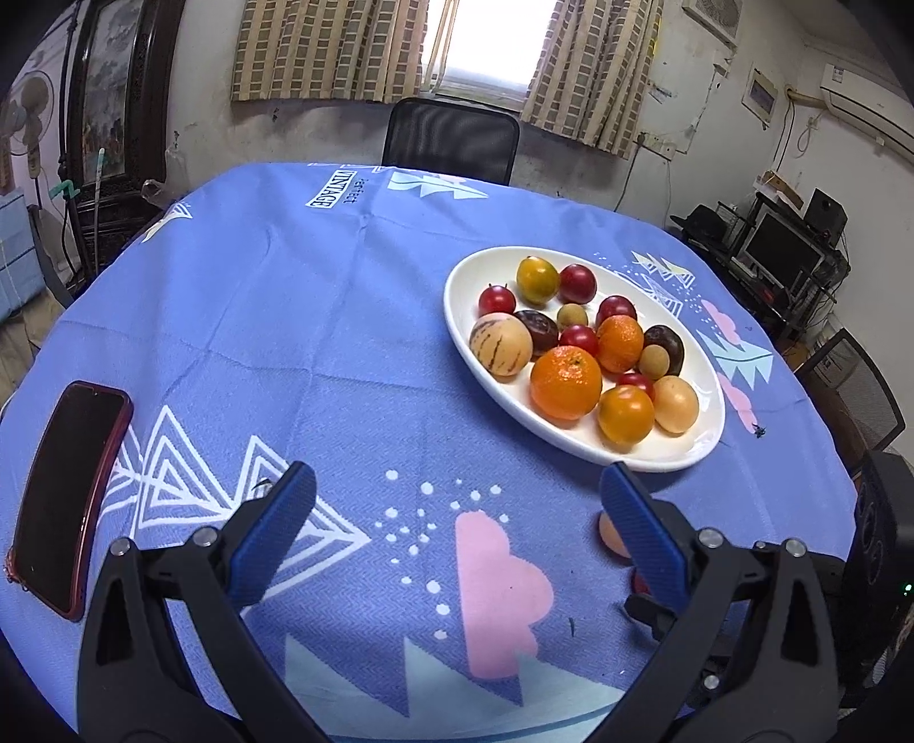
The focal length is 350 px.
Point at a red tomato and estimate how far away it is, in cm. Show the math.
Position in the image: (496, 298)
Edge pixels: (479, 300), (514, 298)
Span in pixels = √((514 - 479)² + (300 - 298)²) = 35 px
Actual span ≈ 2.8 cm
Distance from the camera = focal length × actual span / span in pixels = 350 × 2.8 / 35 = 28.0 cm
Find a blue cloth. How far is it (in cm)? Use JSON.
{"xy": [271, 326], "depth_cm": 22.6}
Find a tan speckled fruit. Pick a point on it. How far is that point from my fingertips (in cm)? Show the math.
Where the fingertips would meet: pixel (456, 454), depth ≈ 13.1 cm
Tan speckled fruit: pixel (500, 339), depth ≈ 21.2 cm
Ahead = object depth - fingertip depth = 21.2 - 13.1 = 8.1 cm
Right of the fingertips ≈ 2.6 cm
Down from the fingertips ≈ -4.9 cm
Total distance = √(ahead² + right² + down²) = √(8.1² + 2.6² + (-4.9)²) = 9.8 cm
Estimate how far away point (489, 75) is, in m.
0.97
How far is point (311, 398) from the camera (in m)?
0.20
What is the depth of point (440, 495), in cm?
17.5
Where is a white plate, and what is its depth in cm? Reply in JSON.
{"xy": [661, 452], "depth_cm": 21.2}
